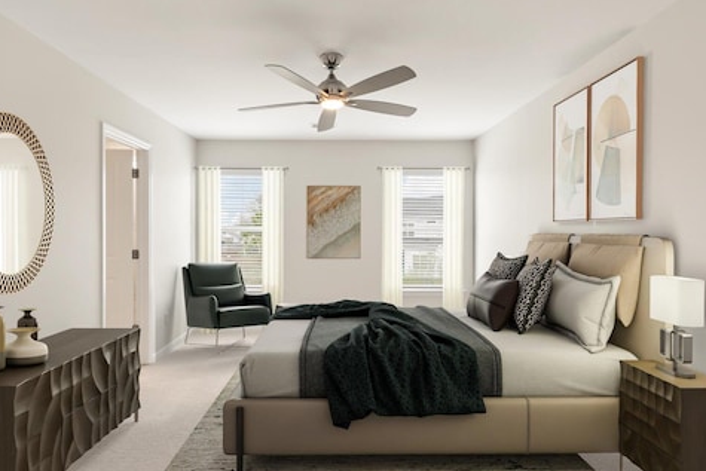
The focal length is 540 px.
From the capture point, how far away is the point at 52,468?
8.56 ft

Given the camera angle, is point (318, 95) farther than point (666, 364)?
Yes

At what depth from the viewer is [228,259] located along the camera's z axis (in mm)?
7260

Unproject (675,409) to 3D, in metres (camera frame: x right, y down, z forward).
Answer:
(1.44, 0.78, 2.43)

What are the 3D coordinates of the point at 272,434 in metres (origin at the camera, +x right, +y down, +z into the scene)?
(-0.43, 1.08, 2.93)

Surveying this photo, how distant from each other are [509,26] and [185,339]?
198 inches

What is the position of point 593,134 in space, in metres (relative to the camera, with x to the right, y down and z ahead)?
(1.68, -0.71, 3.83)

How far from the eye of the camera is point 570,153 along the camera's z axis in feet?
13.8

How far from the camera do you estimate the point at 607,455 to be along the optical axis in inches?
128

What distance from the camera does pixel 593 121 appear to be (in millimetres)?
3821

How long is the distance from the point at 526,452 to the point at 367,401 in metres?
0.93

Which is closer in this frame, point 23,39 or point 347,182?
point 23,39

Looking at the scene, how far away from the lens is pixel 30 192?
3.31m

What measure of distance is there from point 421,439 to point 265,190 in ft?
15.7

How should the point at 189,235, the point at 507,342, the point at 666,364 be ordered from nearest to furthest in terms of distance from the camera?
the point at 666,364, the point at 507,342, the point at 189,235

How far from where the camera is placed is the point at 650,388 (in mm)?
2637

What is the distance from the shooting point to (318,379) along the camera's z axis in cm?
299

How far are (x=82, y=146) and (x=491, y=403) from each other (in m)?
3.37

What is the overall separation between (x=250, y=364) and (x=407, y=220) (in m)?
4.62

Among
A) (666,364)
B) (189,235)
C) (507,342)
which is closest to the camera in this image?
(666,364)

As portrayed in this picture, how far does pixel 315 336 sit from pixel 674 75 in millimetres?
2494

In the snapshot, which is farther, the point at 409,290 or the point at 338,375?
the point at 409,290

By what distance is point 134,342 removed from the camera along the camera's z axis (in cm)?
365
